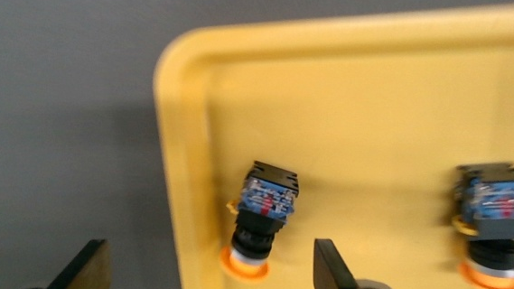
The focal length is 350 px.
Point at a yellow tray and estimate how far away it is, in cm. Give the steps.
Pixel: (370, 105)
Edge pixels: (166, 175), (455, 174)
Apparent size = sqrt((455 - 166)**2 + (175 - 174)**2) = 289 px
True size ~ 19.8 cm
Depth = focal length * true size / apparent size = 350 * 19.8 / 289 = 24.0 cm
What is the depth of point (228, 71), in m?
0.24
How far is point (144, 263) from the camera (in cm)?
30.4
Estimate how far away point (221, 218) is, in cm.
27.4
